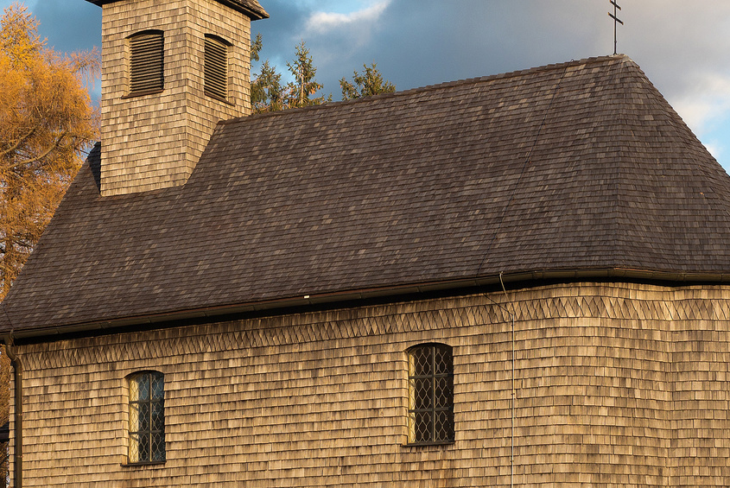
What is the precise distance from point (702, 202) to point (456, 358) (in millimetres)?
4401

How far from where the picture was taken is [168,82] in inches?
1013

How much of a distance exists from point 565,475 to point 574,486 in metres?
0.20

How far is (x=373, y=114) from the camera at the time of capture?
23956 mm

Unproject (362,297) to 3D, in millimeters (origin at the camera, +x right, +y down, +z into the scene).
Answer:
(-36, 819, 20226)

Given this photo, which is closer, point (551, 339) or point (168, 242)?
point (551, 339)

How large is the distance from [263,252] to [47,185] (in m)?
12.8

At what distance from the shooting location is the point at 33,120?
33168mm

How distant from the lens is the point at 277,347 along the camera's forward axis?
21.1 m

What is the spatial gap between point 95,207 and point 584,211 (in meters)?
10.5

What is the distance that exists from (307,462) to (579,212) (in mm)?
5704

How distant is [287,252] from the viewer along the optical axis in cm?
2174

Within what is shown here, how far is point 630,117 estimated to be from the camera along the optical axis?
20.8 m

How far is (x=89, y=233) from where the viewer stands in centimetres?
2499

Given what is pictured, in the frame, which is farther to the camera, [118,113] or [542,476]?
[118,113]

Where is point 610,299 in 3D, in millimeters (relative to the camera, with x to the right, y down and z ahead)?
(3513, 793, 18756)

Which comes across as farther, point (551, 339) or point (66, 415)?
point (66, 415)

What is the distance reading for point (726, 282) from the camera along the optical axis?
1891cm

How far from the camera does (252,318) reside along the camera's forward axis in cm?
2140

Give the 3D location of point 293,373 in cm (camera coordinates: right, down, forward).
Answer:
(-112, 204, 2087)

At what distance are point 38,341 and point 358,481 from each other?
687 centimetres
